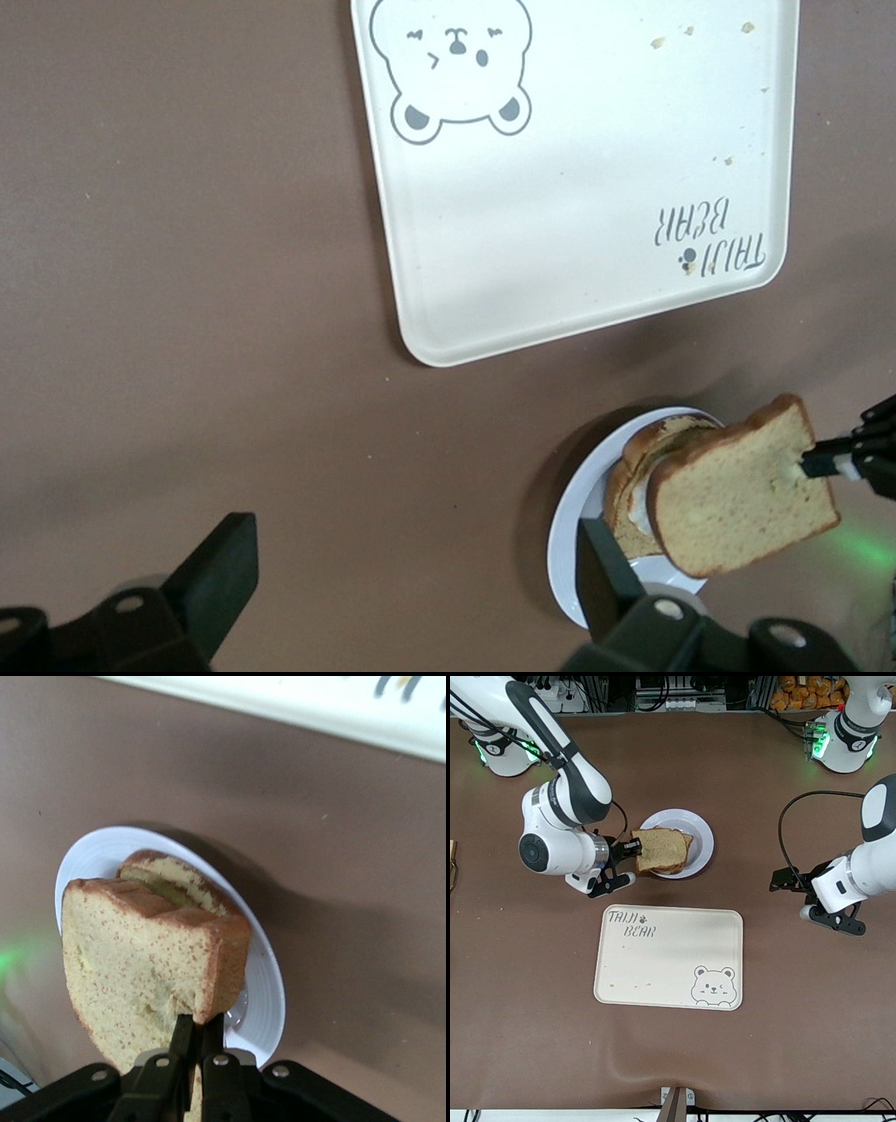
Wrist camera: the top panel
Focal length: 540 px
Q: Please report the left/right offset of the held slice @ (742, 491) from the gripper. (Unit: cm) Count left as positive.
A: -23.3
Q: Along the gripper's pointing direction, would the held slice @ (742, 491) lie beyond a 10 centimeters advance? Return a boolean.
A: True
